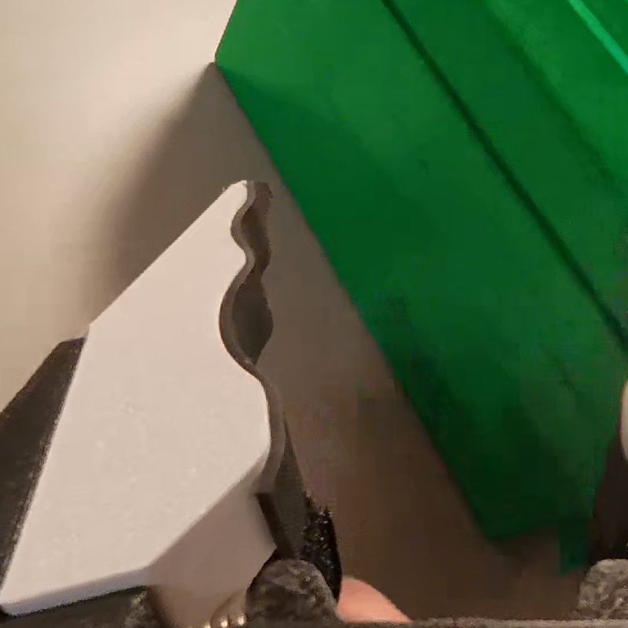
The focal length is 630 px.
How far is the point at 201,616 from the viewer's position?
0.075 metres

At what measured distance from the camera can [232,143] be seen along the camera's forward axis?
0.993ft

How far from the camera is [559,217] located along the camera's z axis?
18.6cm

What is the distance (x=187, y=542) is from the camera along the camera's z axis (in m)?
0.071

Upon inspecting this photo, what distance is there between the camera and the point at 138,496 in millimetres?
76

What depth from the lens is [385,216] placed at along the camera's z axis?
0.823 feet

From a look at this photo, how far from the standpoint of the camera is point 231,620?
7.9 centimetres

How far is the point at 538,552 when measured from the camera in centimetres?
26.0

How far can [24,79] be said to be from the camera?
26.4 centimetres
